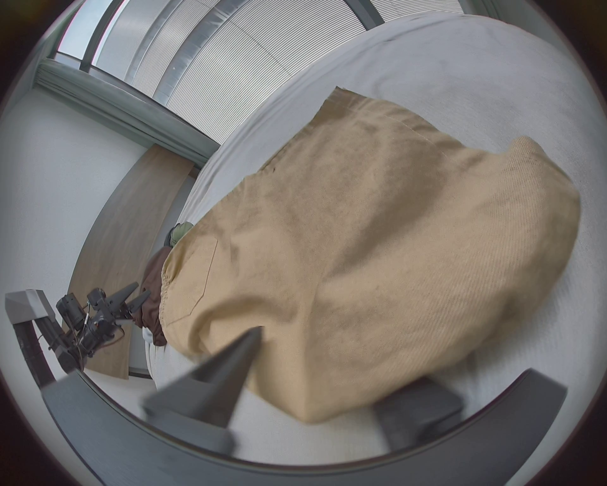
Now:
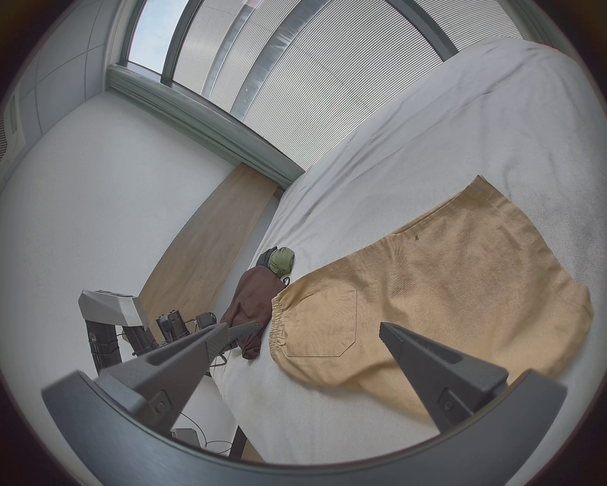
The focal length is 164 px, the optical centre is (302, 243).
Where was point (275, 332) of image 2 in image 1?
[162, 306]
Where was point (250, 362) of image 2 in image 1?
[164, 348]
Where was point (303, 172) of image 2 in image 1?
[218, 147]
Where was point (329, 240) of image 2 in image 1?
[216, 202]
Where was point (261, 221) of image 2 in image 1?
[176, 204]
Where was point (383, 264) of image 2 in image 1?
[237, 204]
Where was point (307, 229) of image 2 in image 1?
[205, 198]
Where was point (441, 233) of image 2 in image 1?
[295, 155]
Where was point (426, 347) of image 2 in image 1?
on the gripper
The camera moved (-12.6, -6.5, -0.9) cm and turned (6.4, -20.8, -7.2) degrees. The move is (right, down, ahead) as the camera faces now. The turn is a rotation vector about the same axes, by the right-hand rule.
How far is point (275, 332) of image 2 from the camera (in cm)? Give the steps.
Match in image 1: (162, 306)
Lens distortion: too large to triangulate
Depth: about 32.6 cm
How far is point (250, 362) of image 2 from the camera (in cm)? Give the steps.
Match in image 1: (164, 348)
Lens distortion: too large to triangulate
Depth: about 40.4 cm
